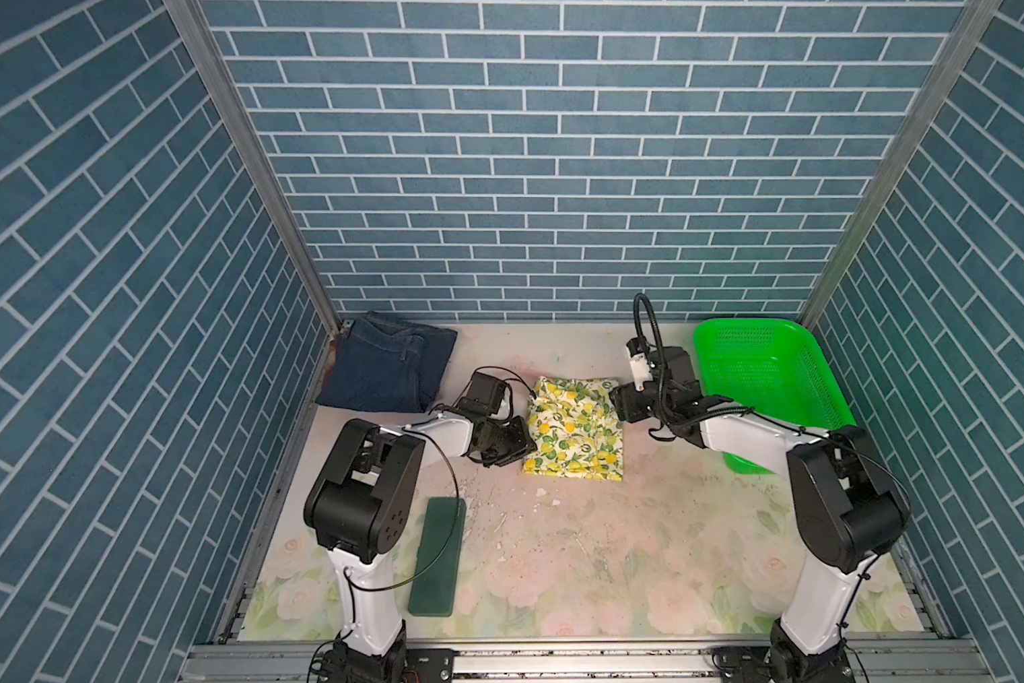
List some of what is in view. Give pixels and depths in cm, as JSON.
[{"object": "red plaid skirt", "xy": [334, 345], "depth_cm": 112.3}, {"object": "dark green rectangular board", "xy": [434, 591], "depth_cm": 81.1}, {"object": "dark blue denim skirt", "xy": [382, 362], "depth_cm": 107.6}]
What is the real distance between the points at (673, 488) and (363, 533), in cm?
62.4
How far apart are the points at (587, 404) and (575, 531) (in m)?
0.240
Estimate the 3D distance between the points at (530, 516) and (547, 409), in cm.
21.8
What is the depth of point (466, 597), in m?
0.830
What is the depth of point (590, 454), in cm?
98.0
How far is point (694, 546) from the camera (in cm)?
88.8
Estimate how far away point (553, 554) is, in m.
0.879
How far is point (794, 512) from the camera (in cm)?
54.8
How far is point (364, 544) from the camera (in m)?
0.513
